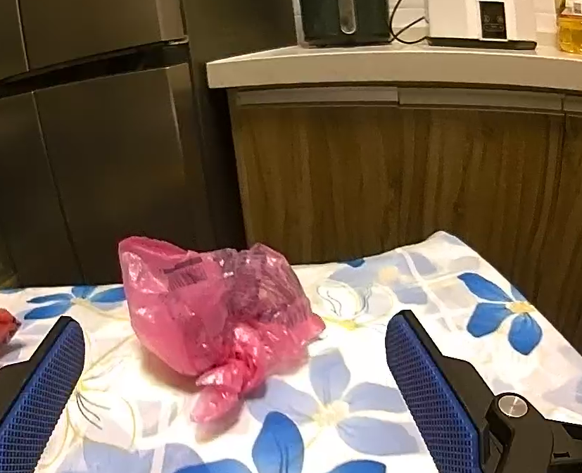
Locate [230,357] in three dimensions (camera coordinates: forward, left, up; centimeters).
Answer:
(22.7, 3.2, -6.7)

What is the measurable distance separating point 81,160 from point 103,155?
0.213 feet

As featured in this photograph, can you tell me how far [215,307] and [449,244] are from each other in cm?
26.9

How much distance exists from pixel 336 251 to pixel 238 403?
0.632 m

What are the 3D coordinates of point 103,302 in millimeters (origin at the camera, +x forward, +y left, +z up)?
(335, 157, -58)

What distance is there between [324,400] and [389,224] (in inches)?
23.02

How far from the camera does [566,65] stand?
20.98 inches

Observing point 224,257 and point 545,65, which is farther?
point 545,65

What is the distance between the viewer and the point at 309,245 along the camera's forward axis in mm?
864

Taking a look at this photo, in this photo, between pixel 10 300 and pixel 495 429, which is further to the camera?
pixel 10 300

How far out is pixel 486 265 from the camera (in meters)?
0.365

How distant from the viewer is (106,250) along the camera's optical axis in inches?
34.40

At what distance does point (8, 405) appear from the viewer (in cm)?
7.0

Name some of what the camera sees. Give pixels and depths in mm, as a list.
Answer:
- pink bag (219,316): 227 mm

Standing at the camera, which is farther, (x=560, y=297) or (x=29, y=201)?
(x=29, y=201)

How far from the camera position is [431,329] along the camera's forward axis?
0.989 feet

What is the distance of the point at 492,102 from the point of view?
62.8cm

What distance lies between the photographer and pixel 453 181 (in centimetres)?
70.8
